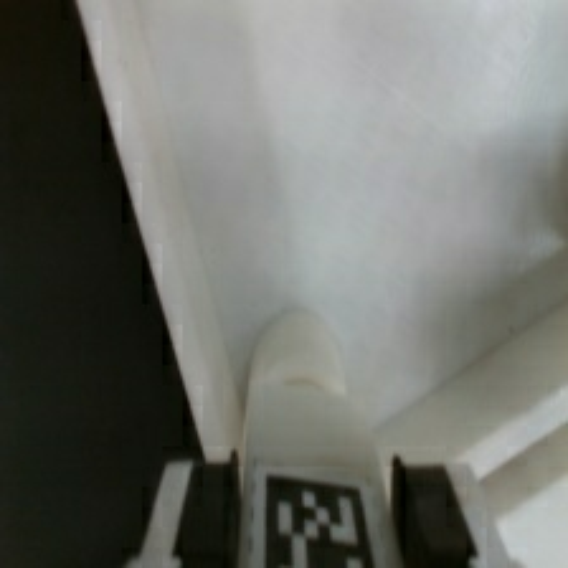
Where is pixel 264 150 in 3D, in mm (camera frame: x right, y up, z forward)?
(-8, 24, 134)

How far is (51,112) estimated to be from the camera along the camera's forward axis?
0.426 feet

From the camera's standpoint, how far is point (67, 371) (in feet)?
0.47

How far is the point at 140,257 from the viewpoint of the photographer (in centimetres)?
13.8

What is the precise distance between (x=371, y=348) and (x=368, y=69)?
5.5 centimetres

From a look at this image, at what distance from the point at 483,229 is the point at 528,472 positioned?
4.7 cm

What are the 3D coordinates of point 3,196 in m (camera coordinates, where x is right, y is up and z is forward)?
(-0.094, 0.015, 0.133)

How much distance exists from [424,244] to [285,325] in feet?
0.17

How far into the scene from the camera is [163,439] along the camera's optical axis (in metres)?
0.15

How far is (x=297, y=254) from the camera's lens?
0.457ft

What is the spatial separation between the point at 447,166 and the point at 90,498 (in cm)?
14.5

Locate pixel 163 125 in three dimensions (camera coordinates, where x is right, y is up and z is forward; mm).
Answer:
(-40, 28, 130)

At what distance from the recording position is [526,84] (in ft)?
0.44

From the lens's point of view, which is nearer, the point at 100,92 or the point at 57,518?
the point at 100,92

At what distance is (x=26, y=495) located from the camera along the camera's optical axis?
148 mm

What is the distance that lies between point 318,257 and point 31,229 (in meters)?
0.10

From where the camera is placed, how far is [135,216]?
136 millimetres

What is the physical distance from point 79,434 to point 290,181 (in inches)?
3.62

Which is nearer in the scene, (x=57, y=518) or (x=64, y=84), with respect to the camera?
(x=64, y=84)

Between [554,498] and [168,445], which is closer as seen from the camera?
[554,498]

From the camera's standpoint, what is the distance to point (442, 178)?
0.14m
